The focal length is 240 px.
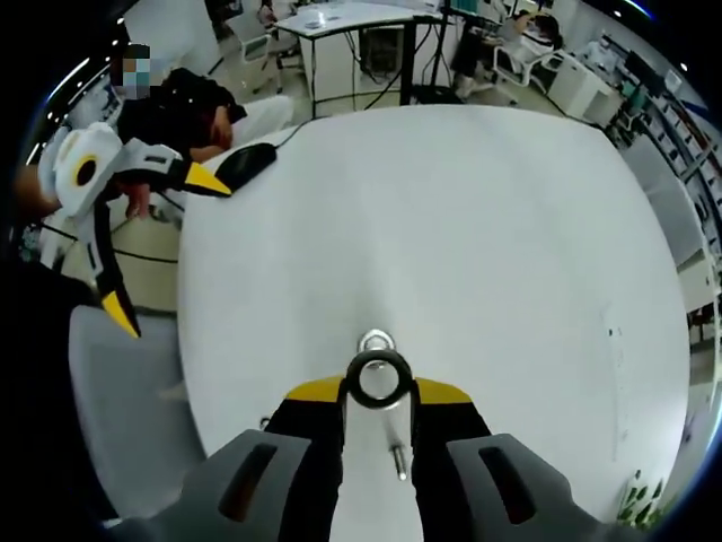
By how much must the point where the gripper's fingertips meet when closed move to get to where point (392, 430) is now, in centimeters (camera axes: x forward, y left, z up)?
(7.4, -1.9, -9.1)

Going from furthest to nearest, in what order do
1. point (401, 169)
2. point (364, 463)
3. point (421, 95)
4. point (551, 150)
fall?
point (421, 95)
point (551, 150)
point (401, 169)
point (364, 463)

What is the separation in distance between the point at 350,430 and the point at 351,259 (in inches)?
7.07

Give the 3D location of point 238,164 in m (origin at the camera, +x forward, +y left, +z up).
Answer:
(0.277, 0.184, 0.157)

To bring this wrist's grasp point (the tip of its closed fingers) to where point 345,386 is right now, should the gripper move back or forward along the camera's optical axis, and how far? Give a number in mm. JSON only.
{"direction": "back", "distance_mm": 28}

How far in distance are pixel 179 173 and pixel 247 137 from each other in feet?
2.23

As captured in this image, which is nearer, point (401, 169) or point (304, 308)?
point (304, 308)

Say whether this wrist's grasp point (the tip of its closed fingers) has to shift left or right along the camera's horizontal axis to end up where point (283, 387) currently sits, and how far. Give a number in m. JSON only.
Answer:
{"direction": "left", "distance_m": 0.091}

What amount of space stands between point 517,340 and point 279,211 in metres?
0.32

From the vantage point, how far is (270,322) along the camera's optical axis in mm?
237

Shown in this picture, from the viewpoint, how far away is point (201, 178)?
194 mm

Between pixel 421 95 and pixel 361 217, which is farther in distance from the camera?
pixel 421 95

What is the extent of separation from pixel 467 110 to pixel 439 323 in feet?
1.31

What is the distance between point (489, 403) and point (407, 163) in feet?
1.03

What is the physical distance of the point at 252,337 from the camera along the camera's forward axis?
0.762 ft

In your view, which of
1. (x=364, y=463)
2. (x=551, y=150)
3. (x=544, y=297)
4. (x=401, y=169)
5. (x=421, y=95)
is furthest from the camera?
(x=421, y=95)

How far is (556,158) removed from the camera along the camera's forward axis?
0.32 metres

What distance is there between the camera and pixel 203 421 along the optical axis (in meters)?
0.20

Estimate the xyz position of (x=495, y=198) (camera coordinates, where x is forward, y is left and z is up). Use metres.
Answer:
(0.281, -0.173, 0.105)

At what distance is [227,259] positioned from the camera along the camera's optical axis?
26.3 cm

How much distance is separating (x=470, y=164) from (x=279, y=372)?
14.36 inches

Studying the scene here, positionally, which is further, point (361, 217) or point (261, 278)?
point (361, 217)

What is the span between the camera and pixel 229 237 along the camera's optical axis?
0.27 meters

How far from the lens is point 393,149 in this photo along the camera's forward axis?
31.0 centimetres

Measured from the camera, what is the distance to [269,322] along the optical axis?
0.778 ft

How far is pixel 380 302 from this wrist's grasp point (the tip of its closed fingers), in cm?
12.1

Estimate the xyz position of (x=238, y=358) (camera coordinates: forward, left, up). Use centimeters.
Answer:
(22.4, 14.3, -9.1)
